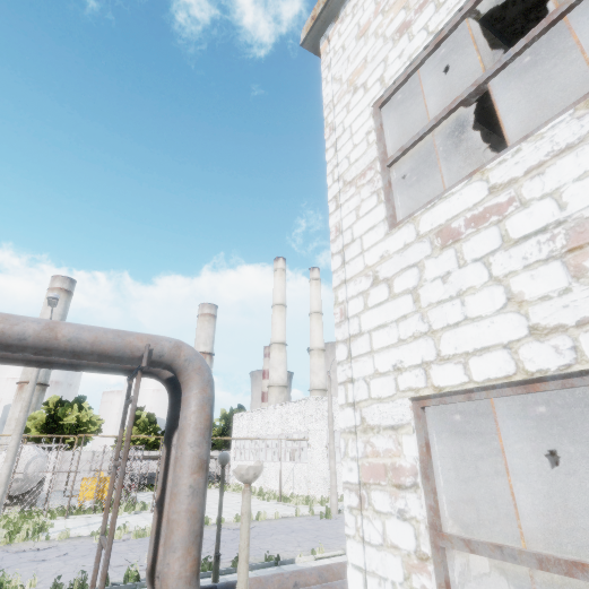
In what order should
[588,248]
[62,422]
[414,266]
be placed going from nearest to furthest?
[588,248]
[414,266]
[62,422]

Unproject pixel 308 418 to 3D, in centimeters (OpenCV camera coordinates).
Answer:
(119, 1072, 3164)

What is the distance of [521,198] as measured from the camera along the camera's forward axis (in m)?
2.89

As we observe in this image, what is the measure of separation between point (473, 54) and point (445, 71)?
57cm

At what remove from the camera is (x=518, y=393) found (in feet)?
8.78

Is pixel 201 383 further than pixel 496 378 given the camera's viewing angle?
Yes

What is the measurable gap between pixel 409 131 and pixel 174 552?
834cm

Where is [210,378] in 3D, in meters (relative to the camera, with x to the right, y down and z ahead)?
(-1.53, 1.52, 6.66)

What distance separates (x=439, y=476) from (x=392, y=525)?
2.11 ft

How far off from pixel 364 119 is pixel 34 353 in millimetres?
6050

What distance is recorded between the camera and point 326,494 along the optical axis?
29.0 m

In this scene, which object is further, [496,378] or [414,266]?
[414,266]

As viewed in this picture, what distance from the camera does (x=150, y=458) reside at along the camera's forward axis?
4057cm

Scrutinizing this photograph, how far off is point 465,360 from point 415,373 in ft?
1.79

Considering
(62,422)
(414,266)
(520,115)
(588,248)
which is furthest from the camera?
(62,422)

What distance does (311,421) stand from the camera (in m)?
31.1

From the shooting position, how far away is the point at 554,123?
2779 mm

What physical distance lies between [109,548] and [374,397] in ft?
15.0

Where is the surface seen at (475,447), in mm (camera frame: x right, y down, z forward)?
(2426, 2037, 4909)

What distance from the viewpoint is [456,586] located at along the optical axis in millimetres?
2930

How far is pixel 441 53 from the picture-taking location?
14.4ft

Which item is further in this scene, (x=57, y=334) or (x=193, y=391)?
(x=193, y=391)

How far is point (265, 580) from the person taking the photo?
7013 millimetres
